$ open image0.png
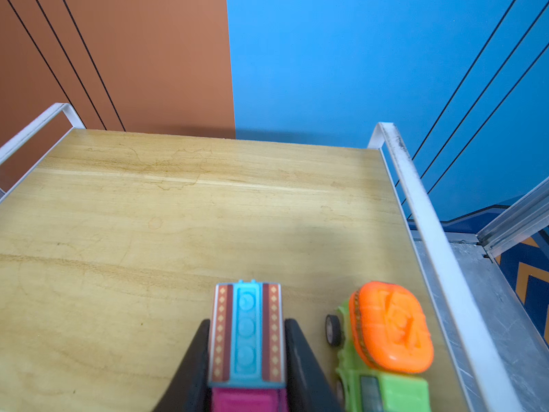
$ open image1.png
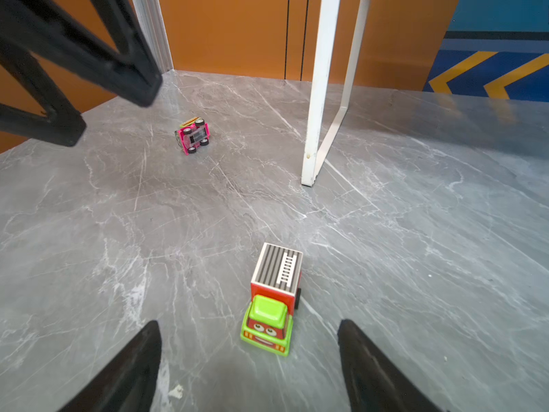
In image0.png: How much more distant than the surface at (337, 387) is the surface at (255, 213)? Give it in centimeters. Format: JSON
{"estimate_cm": 5.6}
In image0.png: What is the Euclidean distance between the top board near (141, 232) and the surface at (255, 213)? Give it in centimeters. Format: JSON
{"estimate_cm": 7.7}
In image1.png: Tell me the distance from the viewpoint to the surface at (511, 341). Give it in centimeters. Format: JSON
{"estimate_cm": 15.7}
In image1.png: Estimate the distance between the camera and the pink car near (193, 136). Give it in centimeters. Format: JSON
{"estimate_cm": 28.6}
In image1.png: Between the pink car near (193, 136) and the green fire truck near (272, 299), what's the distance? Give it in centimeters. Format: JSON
{"estimate_cm": 22.8}
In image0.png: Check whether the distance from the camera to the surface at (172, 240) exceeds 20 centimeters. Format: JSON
{"estimate": false}
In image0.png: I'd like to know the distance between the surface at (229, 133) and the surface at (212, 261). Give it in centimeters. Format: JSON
{"estimate_cm": 30.3}
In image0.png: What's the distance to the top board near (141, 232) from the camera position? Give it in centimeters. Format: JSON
{"estimate_cm": 14.5}
